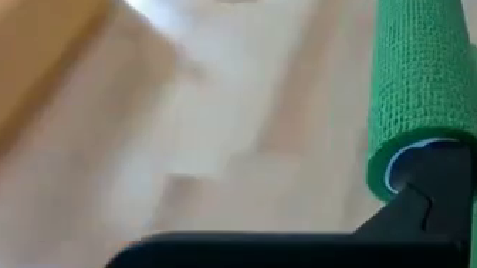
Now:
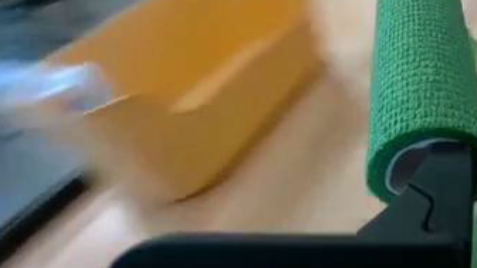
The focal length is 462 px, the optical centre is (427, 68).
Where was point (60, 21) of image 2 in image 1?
out of view
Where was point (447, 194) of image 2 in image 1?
on the gripper
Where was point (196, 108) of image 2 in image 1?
out of view
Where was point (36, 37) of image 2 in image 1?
out of view
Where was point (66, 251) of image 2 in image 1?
out of view
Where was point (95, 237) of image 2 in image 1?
out of view
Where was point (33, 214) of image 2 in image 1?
out of view
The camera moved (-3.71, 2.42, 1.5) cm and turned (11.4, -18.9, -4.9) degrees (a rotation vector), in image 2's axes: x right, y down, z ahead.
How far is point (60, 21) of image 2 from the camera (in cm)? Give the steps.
Same point in image 1: out of view, so can't triangulate
Estimated depth ~ 354.6 cm
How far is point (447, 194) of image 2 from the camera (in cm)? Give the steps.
Same point in image 1: it moves with the camera, so can't triangulate
Estimated depth ~ 7.0 cm
